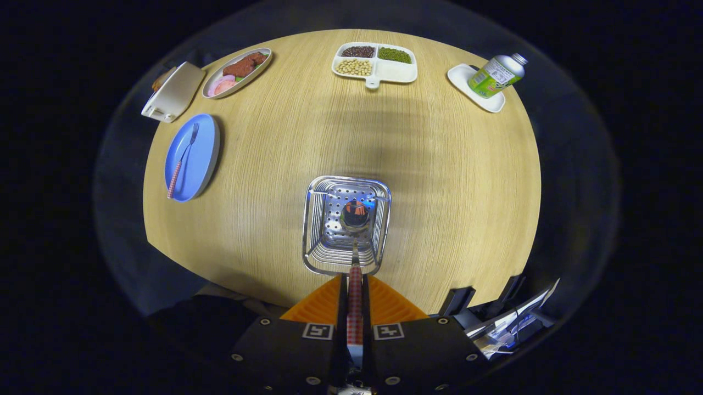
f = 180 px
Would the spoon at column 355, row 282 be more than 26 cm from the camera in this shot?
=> No.
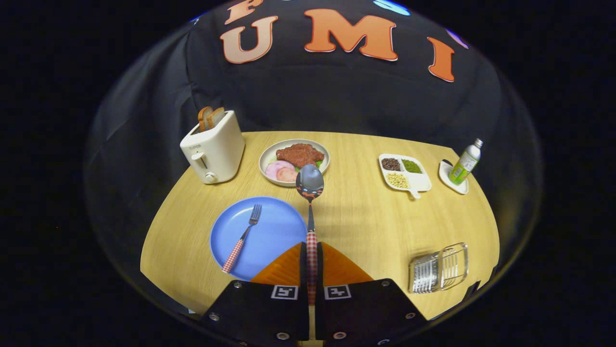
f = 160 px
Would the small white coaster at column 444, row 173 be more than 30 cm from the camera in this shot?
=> Yes.
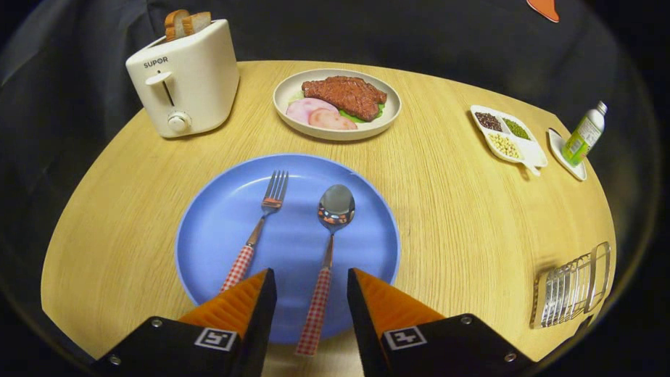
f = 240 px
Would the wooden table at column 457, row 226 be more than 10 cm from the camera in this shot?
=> Yes.
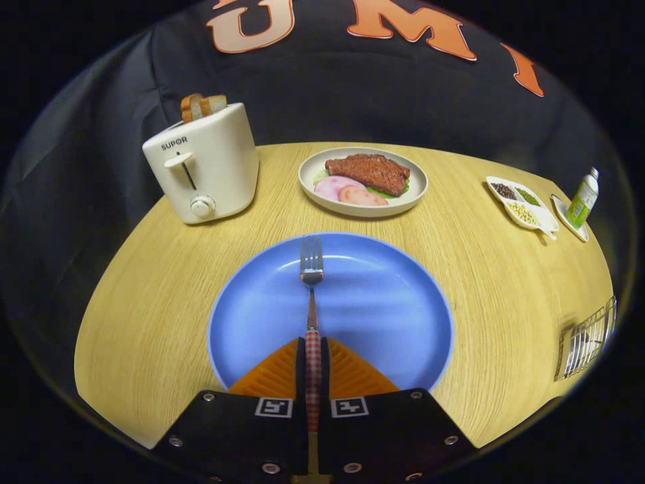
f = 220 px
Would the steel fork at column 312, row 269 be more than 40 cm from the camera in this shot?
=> No.
